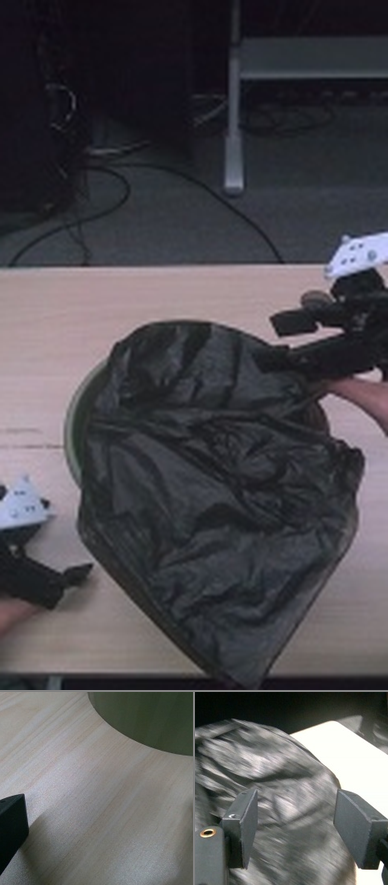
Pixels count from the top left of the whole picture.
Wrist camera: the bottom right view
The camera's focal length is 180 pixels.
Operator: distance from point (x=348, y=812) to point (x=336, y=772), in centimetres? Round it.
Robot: 39 centimetres
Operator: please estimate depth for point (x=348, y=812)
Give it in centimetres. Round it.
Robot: 9 centimetres
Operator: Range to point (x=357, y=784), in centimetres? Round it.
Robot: 44 centimetres
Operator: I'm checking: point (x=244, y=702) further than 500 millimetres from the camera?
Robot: yes
